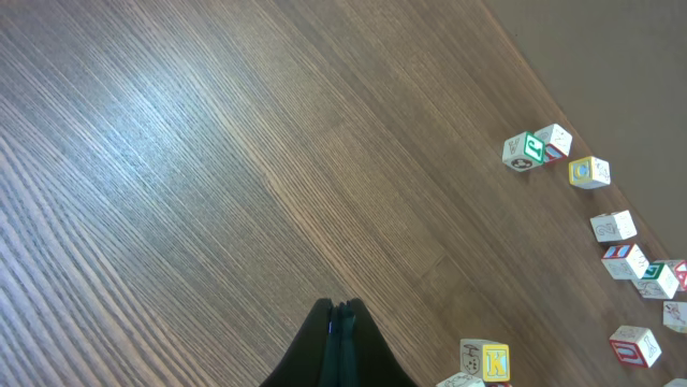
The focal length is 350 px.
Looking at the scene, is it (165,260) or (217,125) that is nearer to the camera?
(165,260)

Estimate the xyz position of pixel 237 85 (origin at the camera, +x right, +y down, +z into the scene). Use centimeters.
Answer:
(-9.2, -9.5, 30.3)

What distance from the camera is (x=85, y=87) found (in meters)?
0.258

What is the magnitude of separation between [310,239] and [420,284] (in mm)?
112

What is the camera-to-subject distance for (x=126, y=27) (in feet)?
0.915

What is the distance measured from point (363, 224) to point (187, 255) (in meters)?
0.147

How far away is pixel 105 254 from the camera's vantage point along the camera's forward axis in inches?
9.42

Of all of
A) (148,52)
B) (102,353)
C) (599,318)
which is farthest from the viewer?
(599,318)

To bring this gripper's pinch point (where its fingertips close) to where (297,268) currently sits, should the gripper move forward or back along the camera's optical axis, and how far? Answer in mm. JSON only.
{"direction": "forward", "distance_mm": 191}

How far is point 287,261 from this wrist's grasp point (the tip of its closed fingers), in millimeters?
195

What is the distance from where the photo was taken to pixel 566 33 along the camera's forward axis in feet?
1.343

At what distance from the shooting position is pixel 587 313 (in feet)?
1.286

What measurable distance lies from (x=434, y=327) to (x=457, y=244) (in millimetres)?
84

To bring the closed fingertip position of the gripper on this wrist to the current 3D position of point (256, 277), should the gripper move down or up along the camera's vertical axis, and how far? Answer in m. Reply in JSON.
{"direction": "down", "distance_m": 0.031}

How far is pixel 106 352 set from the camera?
227 mm

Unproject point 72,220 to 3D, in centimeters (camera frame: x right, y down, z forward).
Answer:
(-18.6, 1.8, 23.7)

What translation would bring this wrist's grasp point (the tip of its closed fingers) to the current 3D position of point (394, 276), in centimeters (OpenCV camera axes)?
(4.7, 4.1, 22.0)

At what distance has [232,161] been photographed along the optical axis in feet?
0.939

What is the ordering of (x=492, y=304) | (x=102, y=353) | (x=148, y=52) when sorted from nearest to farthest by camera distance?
(x=102, y=353) < (x=148, y=52) < (x=492, y=304)

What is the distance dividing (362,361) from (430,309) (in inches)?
11.10

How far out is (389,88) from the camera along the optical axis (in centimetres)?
36.3

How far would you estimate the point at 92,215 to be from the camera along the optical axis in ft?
0.793

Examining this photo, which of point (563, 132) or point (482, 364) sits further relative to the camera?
point (563, 132)

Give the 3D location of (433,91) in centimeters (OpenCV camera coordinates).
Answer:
(9.9, -11.3, 38.4)

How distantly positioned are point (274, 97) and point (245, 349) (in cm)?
21.1

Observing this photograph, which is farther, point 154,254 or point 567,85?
point 567,85

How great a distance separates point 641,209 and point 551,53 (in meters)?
0.244
